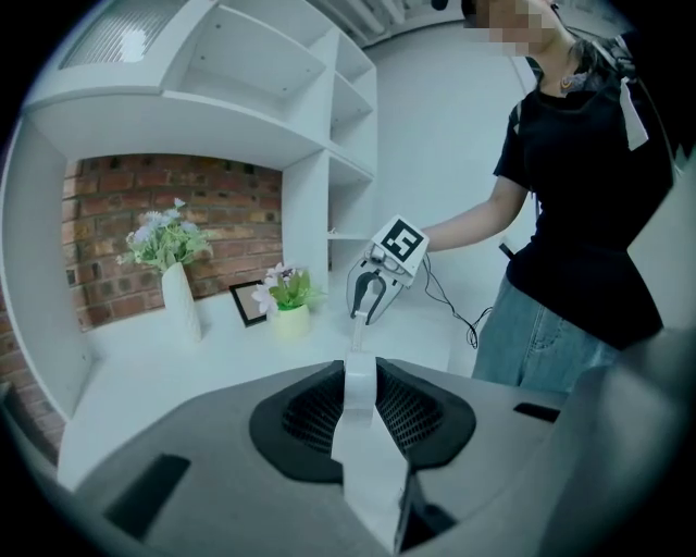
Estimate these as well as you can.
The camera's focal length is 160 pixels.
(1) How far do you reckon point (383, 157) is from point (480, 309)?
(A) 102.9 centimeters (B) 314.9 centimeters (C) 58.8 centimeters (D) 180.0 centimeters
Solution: A
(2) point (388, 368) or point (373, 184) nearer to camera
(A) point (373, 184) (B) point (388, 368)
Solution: B
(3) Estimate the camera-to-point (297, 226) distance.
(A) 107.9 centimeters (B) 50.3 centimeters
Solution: B
